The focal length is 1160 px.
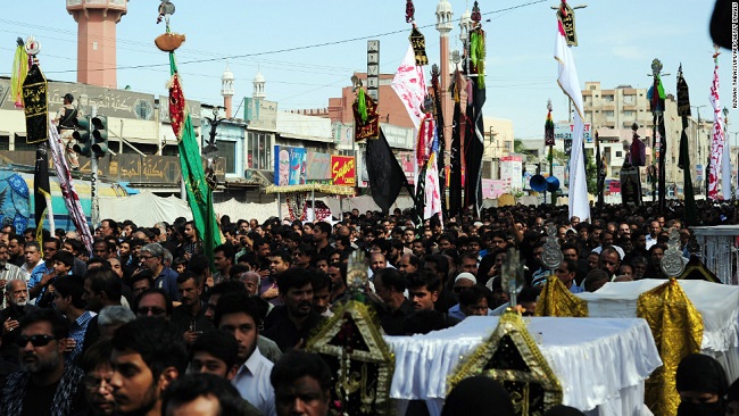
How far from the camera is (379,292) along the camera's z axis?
8.00 m

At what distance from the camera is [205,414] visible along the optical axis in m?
3.76

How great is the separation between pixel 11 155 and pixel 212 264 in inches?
984

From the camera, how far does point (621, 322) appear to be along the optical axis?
6641 millimetres

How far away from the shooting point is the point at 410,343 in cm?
559

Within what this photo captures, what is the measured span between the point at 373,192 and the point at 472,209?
682cm

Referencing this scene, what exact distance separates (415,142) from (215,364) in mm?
17760

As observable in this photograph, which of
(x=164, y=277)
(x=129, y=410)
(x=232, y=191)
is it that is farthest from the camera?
(x=232, y=191)

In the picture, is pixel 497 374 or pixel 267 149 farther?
pixel 267 149

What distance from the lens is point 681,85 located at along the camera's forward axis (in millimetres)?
27906

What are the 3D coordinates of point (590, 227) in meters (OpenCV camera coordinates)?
(3.42, 0.31, 18.02)

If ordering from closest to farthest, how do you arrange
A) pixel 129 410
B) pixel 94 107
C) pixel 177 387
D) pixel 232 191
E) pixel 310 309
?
pixel 177 387, pixel 129 410, pixel 310 309, pixel 94 107, pixel 232 191

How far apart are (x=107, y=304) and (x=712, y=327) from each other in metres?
4.15

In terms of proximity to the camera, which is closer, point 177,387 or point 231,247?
point 177,387

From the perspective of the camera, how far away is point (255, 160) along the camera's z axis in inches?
2028

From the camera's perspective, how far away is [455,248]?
14.9m

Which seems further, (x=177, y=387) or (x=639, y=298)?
(x=639, y=298)

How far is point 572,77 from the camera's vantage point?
895 inches

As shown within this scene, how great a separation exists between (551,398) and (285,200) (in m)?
38.5

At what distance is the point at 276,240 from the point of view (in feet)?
54.4

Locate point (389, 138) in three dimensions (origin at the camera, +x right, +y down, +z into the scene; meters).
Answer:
(1.06, -3.72, 61.94)

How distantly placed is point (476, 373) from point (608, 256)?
284 inches

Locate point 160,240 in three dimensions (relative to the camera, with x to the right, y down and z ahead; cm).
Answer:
(-323, 50, 1805)
